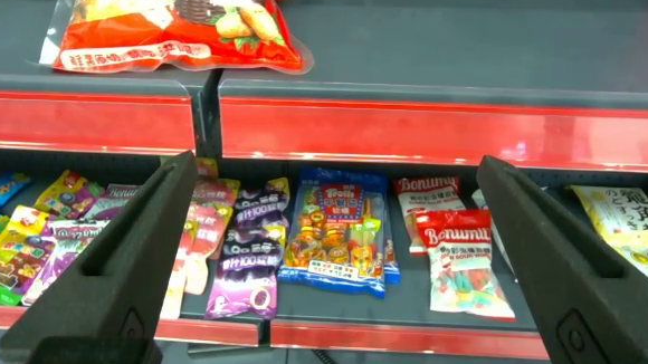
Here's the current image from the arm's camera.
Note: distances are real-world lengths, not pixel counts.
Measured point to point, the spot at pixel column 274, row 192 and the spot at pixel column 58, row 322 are 475 millimeters apart.
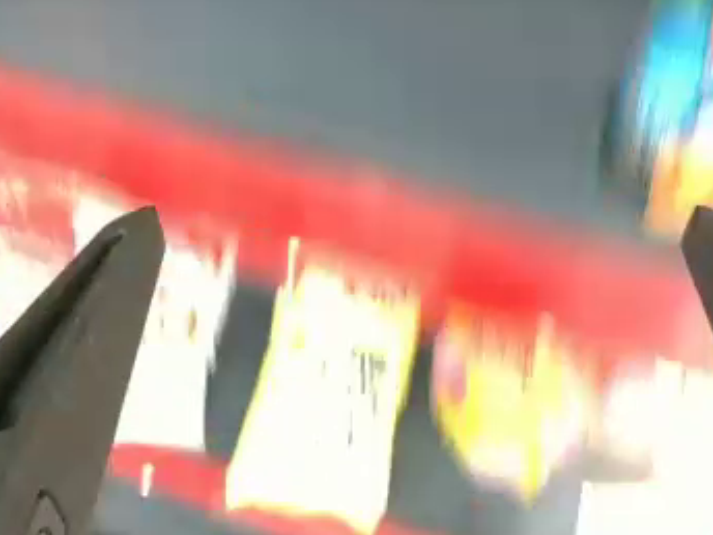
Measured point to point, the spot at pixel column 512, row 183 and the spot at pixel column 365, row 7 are 115 millimeters apart.
